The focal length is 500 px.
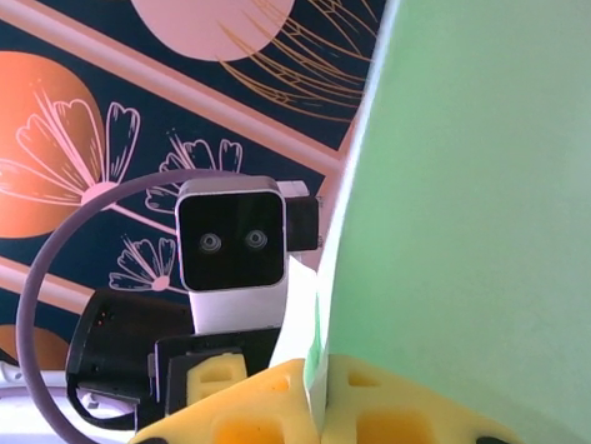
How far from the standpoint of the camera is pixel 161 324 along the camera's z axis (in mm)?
275

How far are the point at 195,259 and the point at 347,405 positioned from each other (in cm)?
13.9

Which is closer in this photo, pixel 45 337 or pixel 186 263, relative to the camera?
pixel 186 263

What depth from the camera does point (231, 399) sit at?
0.246ft

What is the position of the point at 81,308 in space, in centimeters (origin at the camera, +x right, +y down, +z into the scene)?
(-32.0, 12.9, 75.2)

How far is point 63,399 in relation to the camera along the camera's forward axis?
0.37m

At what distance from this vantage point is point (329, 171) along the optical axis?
779 mm

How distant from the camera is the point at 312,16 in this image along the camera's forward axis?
724 mm

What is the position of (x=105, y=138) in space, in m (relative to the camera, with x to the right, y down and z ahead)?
(-0.272, -0.120, 0.709)

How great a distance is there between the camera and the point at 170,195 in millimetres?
732

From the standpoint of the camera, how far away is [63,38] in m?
0.67

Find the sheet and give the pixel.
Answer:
[535, 210]

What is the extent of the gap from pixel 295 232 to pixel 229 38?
1.908 feet

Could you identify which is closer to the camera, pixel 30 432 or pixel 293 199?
pixel 293 199

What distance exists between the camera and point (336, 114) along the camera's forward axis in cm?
76.1

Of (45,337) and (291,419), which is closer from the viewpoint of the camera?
(291,419)

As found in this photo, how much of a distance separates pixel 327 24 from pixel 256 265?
2.012ft

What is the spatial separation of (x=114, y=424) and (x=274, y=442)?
0.31 meters
